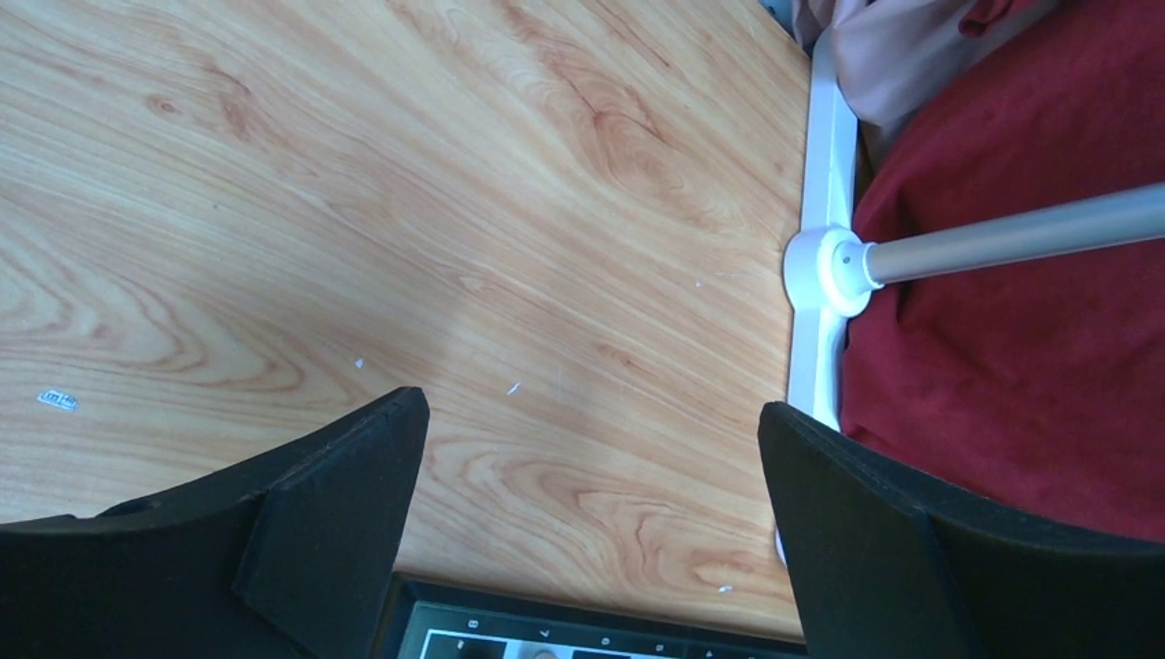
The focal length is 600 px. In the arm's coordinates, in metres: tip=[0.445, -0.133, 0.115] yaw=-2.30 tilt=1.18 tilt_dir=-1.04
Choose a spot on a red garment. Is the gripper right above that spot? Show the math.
Red garment: at (1004, 357)
Spot straight below the gripper: (436, 422)
Error right in the image ≈ 0.301 m
Error up in the image ≈ 0.049 m
Image right, in the arm's axes = (cos(yaw), sin(yaw)) = (cos(-2.30), sin(-2.30)) = (-0.666, -0.746)
Image up, in the arm's axes = (-sin(yaw), cos(yaw)) = (0.746, -0.666)
Move = error right × image right + error up × image up = 0.301 × (-0.666, -0.746) + 0.049 × (0.746, -0.666) = (-0.164, -0.257) m
New position = tip + move = (0.445, -0.133) + (-0.164, -0.257) = (0.281, -0.390) m
Length of the move = √((-0.164)² + (-0.257)²) = 0.305 m
Lined up (within 0.02 m)? 0.305 ≥ 0.02, so no
